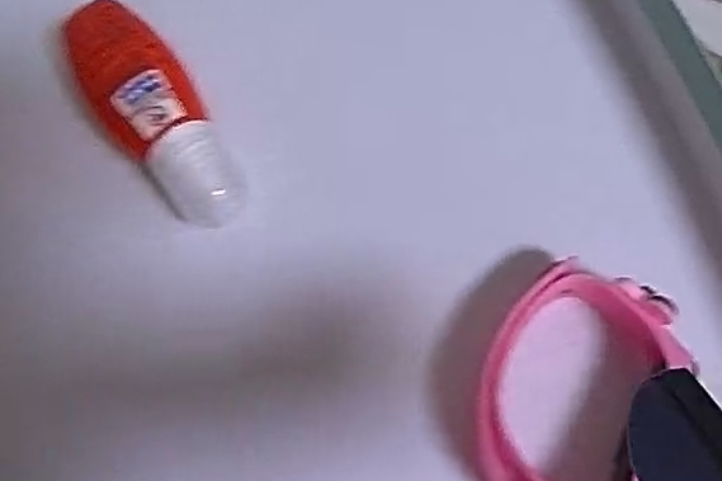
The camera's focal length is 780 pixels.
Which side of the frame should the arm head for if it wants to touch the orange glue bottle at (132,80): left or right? left
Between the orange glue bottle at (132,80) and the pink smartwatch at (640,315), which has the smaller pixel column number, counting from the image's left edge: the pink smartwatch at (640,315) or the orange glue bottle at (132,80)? the orange glue bottle
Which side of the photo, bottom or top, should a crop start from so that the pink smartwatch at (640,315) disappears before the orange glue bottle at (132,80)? bottom
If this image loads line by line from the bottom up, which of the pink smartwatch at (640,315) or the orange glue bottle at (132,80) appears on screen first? the pink smartwatch
